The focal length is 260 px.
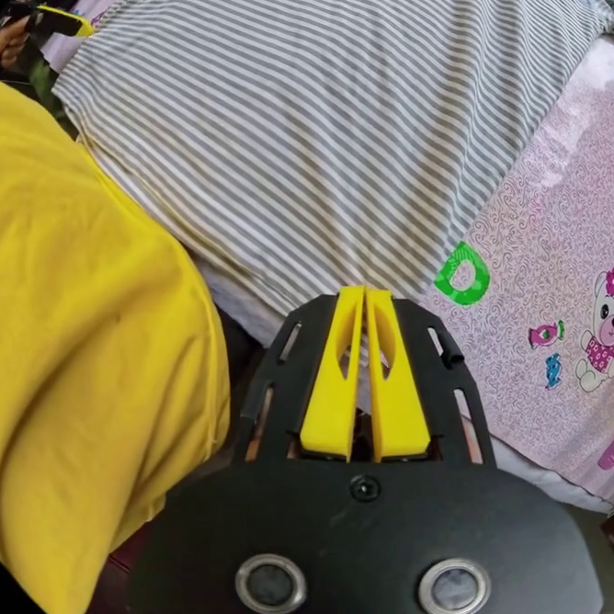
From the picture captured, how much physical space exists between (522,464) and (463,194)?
0.329m

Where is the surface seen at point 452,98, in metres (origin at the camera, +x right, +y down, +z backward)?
(0.092, -0.141, -0.118)

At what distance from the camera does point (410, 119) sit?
134mm

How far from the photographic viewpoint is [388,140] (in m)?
0.142

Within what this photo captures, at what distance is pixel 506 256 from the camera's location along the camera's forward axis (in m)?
0.149

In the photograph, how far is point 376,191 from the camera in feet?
0.511

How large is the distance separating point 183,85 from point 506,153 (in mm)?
262

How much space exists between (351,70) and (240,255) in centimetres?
15.5

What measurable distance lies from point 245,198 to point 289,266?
58 millimetres

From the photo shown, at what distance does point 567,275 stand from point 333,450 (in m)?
0.236

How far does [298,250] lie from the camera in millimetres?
180

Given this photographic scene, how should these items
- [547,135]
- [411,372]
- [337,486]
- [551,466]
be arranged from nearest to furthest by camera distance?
[337,486], [411,372], [547,135], [551,466]

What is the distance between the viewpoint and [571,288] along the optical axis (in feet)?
0.474

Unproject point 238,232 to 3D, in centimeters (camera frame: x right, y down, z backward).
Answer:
(-5.1, -5.3, -18.2)

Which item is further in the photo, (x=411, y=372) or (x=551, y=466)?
(x=551, y=466)

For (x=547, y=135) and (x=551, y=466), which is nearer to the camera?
(x=547, y=135)

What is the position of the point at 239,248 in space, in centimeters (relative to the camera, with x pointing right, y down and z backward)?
(-5.0, -4.2, -18.5)

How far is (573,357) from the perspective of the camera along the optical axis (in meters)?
0.162

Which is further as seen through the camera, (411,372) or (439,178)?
(439,178)

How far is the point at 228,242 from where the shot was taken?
185 millimetres

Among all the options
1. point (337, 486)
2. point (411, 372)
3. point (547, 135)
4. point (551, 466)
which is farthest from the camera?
point (551, 466)

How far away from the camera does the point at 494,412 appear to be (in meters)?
0.194

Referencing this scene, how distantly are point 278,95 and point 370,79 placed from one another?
0.214 ft
